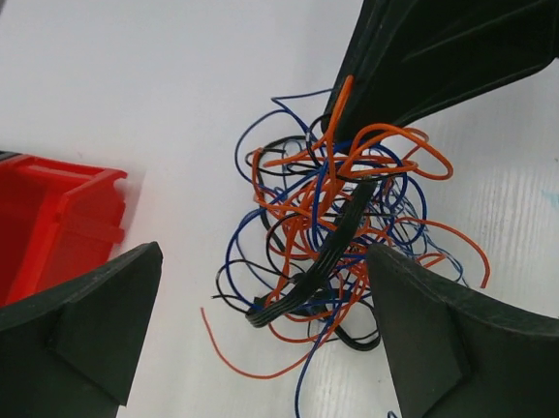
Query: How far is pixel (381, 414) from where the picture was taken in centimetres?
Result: Around 26.5cm
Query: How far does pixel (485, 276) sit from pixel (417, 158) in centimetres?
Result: Around 10.1cm
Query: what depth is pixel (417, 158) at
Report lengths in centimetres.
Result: Around 30.1cm
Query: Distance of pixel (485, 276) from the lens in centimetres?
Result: Around 26.8cm
